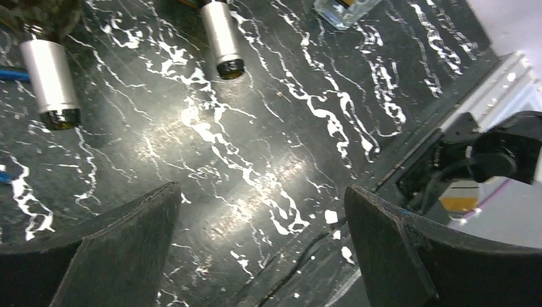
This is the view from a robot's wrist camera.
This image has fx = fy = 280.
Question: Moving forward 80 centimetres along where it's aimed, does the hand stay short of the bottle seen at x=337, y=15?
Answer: No

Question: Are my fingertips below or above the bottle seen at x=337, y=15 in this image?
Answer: Below

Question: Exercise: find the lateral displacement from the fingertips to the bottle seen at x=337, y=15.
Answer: Right: 11.0 centimetres

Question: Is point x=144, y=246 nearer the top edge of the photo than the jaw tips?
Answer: No

